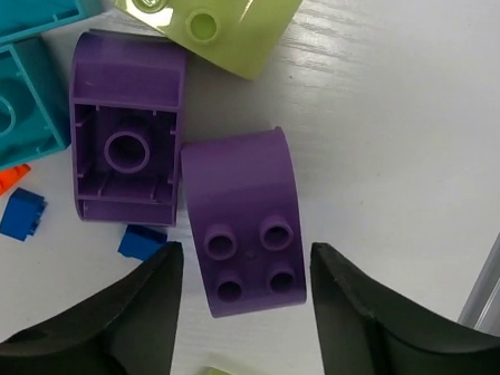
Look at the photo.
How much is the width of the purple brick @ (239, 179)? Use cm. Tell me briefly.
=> 3.1 cm
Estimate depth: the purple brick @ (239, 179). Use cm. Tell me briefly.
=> 12.7 cm or so.
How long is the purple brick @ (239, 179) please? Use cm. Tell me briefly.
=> Roughly 5.5 cm.
